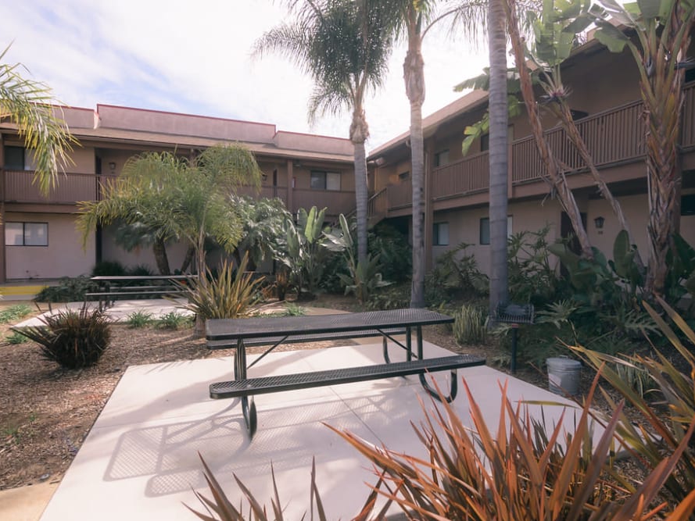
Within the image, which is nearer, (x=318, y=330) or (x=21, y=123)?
(x=318, y=330)

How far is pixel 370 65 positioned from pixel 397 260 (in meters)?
6.38

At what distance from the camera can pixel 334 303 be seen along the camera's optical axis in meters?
12.2

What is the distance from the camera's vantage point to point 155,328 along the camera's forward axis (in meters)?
7.77

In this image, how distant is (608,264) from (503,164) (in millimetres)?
2381

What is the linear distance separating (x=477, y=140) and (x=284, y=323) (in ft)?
40.5

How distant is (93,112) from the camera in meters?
18.8

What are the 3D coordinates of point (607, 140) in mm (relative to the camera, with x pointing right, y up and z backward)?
(5256, 2413, -8223)

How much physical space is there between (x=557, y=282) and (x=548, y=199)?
4.65 m

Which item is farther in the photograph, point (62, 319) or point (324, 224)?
point (324, 224)

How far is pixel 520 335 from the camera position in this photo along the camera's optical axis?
6361 millimetres

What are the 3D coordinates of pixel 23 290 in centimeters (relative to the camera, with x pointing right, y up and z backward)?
(-1088, -103, -1396)

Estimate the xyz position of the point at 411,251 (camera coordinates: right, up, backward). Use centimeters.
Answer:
(242, 32, -1546)

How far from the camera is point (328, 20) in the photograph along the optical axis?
1226cm

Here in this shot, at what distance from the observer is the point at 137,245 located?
14.7 metres

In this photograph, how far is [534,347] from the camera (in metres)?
5.78

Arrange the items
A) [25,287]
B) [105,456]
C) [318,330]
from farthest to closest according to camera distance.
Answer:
[25,287]
[318,330]
[105,456]

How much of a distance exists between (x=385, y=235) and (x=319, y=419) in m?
13.2

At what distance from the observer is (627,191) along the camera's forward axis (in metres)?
9.95

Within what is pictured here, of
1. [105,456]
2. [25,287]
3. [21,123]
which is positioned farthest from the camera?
[25,287]

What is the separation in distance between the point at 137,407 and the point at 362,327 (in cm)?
239

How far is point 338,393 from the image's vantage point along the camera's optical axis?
4.53m

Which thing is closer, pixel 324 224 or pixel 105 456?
pixel 105 456
